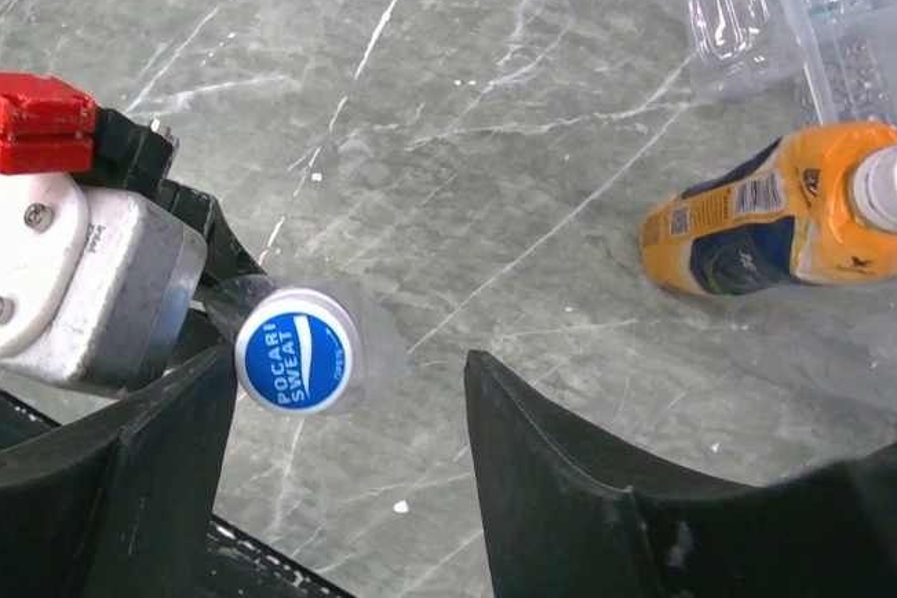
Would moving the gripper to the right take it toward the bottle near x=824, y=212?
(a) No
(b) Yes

(b)

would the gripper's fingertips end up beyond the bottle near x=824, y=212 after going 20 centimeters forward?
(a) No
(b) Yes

(b)

